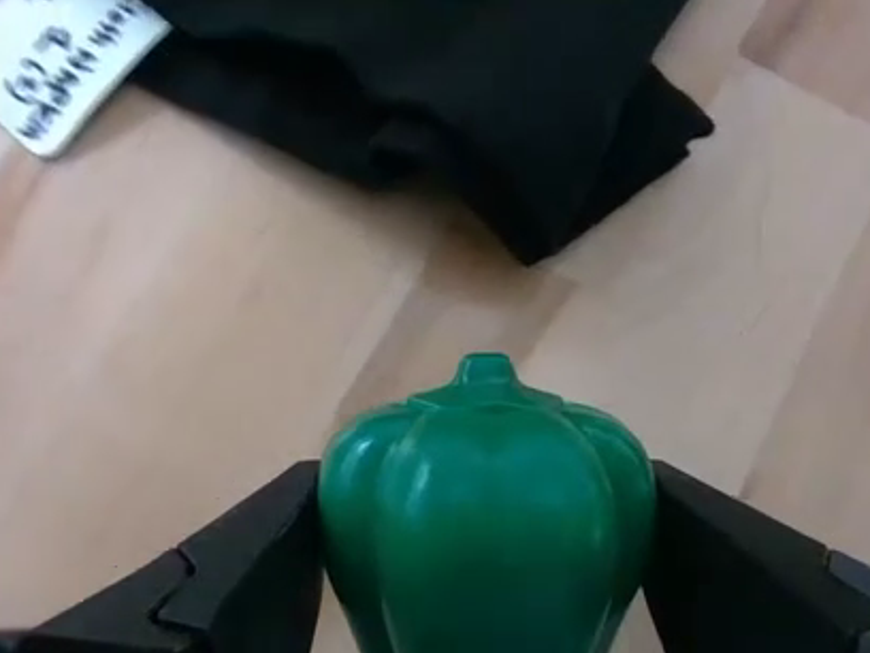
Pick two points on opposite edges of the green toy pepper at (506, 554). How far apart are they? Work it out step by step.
True span ≈ 4.2 cm
Edges: (327, 554), (645, 554)
Span in the image = 645 - 327 = 318 px
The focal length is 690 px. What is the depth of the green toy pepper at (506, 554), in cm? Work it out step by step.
Depth = focal length * true span / span in the image = 690 * 4.2 / 318 = 9.1 cm
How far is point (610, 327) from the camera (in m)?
0.151
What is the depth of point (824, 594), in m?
0.065
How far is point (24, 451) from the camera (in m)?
0.144
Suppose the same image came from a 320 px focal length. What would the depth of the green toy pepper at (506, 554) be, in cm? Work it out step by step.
Depth = focal length * true span / span in the image = 320 * 4.2 / 318 = 4.2 cm
